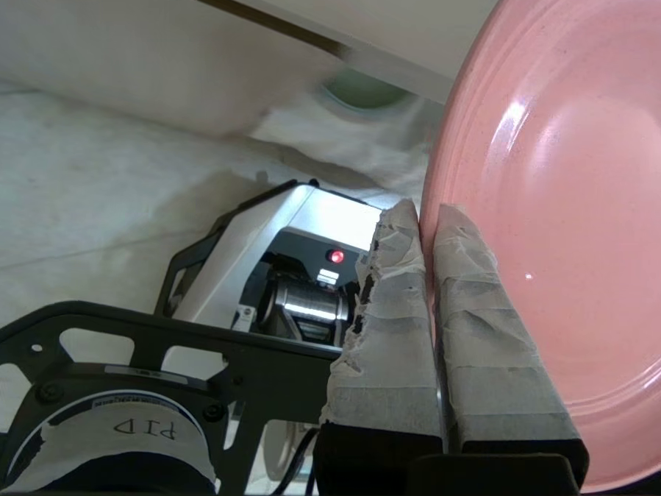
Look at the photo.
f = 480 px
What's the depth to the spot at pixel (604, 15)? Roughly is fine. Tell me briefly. The camera is separated from the spot at pixel (604, 15) by 14 cm.
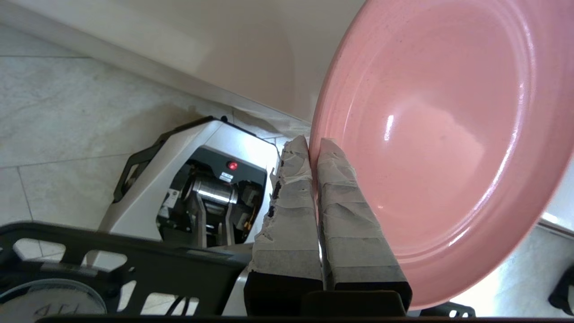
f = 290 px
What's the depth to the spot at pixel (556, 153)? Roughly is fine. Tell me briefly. The camera is separated from the spot at pixel (556, 153) by 19 cm.
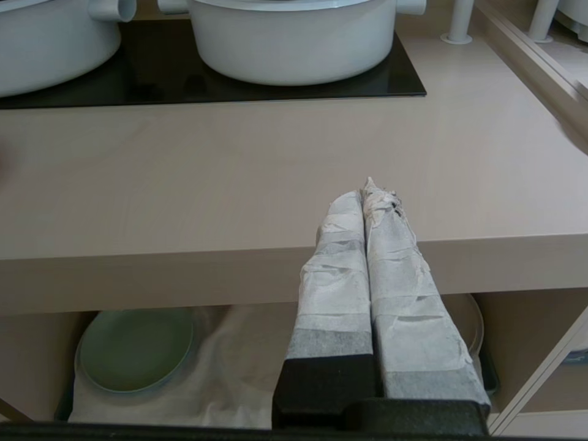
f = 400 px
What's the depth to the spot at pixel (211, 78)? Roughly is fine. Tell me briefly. The camera is separated from the spot at pixel (211, 78) by 58 cm.
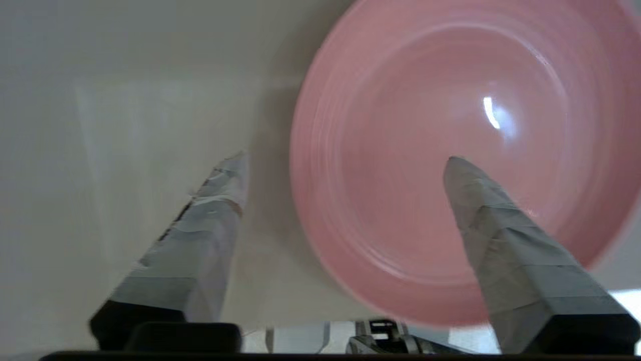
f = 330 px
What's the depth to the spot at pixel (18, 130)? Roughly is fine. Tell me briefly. The camera is separated from the spot at pixel (18, 130) by 16 cm.
